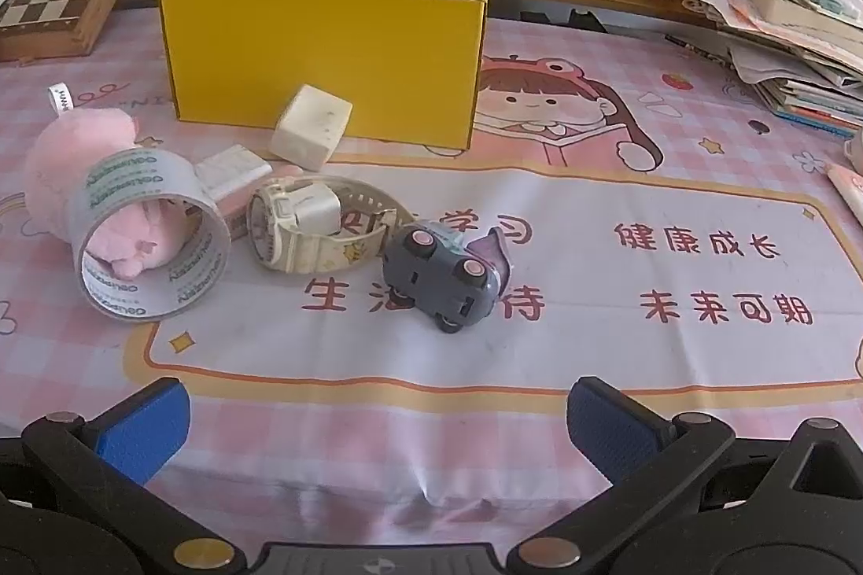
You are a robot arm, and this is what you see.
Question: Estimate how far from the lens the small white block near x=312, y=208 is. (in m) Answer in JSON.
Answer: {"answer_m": 0.34}

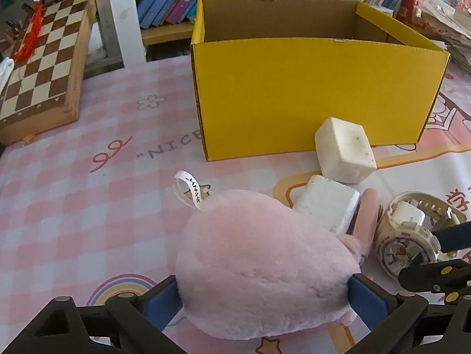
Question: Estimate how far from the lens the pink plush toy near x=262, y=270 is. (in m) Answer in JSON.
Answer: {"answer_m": 0.12}

